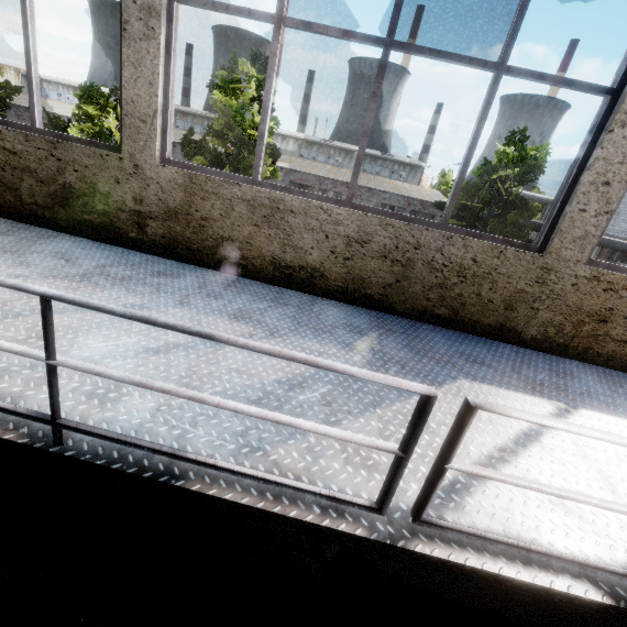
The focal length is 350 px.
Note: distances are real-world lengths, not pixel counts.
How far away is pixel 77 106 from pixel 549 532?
2439 centimetres

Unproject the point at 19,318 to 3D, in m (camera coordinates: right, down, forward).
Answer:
(-1.81, 0.03, 2.12)

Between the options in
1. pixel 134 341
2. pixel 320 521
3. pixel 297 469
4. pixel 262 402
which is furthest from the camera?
pixel 134 341

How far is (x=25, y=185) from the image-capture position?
11.6 ft

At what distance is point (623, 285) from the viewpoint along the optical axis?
3310 mm

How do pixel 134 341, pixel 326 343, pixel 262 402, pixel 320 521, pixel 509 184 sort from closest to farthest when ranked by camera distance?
pixel 320 521 → pixel 262 402 → pixel 134 341 → pixel 326 343 → pixel 509 184

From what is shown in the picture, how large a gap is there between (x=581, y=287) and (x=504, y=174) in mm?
17158

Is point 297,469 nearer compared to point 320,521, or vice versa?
point 320,521

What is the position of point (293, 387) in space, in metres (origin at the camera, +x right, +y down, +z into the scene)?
(-0.12, 0.45, 2.12)

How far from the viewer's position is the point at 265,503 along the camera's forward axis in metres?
1.38

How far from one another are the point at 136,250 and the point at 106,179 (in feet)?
2.37

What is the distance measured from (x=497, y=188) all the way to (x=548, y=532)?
20017 millimetres

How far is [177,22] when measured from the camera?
10.3 feet

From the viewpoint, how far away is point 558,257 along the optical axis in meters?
3.28

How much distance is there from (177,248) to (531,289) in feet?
11.6

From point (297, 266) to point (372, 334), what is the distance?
3.48ft

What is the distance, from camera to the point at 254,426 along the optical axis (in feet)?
5.74

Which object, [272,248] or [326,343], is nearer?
[326,343]

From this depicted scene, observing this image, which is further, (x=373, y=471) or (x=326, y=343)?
(x=326, y=343)

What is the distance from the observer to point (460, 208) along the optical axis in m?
18.8

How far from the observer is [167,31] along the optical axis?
2.99 m

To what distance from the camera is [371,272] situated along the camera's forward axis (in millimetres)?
3509

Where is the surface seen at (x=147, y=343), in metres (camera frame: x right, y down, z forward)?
(-1.04, 0.19, 2.19)
